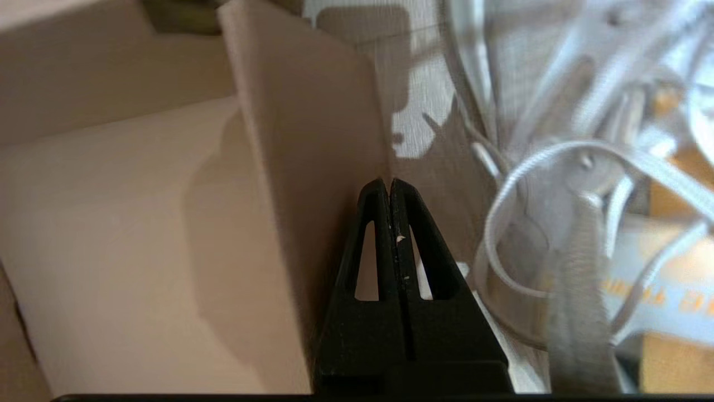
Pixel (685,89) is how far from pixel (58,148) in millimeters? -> 359
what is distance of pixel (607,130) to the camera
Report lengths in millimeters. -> 155
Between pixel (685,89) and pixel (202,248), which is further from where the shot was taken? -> pixel (202,248)
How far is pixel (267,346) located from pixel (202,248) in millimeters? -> 81
